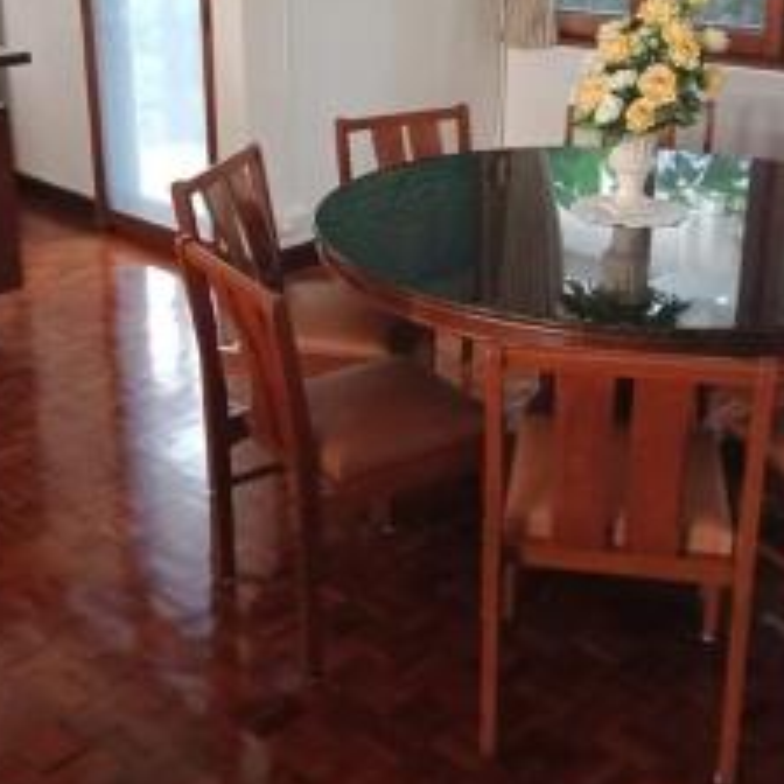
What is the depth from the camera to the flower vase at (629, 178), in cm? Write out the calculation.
Edges: (634, 135), (624, 213)
True span across the line of sight ≈ 17.8 cm
Apparent span = sqrt((634 - 624)^2 + (213 - 135)^2) = 79 px
Focal length ≈ 1250 px
Distance = focal length * true span / apparent span = 1250 * 17.8 / 79 = 281.6 cm
